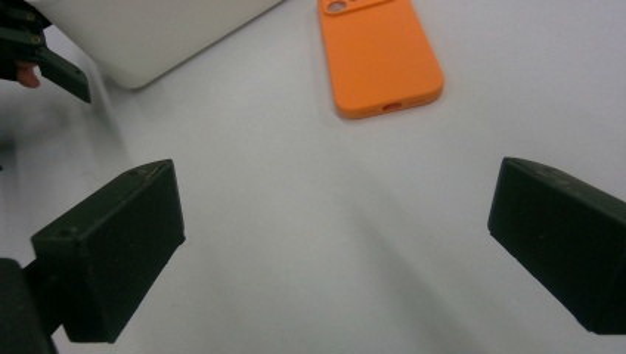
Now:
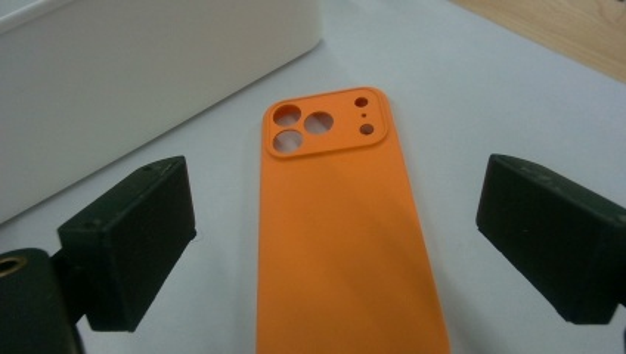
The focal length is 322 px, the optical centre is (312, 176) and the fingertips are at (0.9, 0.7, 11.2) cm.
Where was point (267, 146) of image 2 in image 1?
[324, 9]
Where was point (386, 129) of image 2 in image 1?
out of view
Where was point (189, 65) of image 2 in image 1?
out of view
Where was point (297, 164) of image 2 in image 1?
[347, 17]
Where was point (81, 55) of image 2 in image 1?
out of view
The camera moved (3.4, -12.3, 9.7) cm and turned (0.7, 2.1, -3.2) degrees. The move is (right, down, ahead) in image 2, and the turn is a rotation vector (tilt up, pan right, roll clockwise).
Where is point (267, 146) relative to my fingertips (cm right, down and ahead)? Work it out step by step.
In image 1: (324, 9)
Lens distortion: small
Corrected for the turn = (324, 9) rotated by (-0.7, -2.1, 3.2) degrees = (321, 15)
Parallax in y = 15 − 146 = -131 px
Pixels from centre = 15 − 176 = -161 px
Depth = (focal length × move down − pixels from centre × move ahead) / parallax = (322 × (-12.3) − (-161) × 9.7) / (-131) = (-3960.6 − (-1561.7)) / (-131) = -2398.9 / (-131) = 18.3 cm
Right of the camera = (x − centre x) × depth / focal length = (267 − 312) × 18.3 / 322 = -2.6 cm
Down from the camera = (y − centre y) × depth / focal length = (146 − 176) × 18.3 / 322 = -1.7 cm
From the fingertips = (right, down, depth) − fingertips = (-2.6, -1.7, 18.3) − (0.9, 0.7, 11.2) = (-3.5, -2.4, 7.1) cm
Would the fingertips close on that exact spot? no
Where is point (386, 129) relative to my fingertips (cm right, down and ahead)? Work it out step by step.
In image 1: out of view, so can't triangulate
Estimated depth ≈ 17.2 cm
Right of the camera = (x − centre x) × depth / focal length = (386 − 312) × 17.2 / 322 = 4.0 cm
Down from the camera = (y − centre y) × depth / focal length = (129 − 176) × 17.2 / 322 = -2.5 cm
From the fingertips = (right, down, depth) − fingertips = (4.0, -2.5, 17.2) − (0.9, 0.7, 11.2) = (3.1, -3.2, 6.0) cm
Would the fingertips close on that exact spot? no
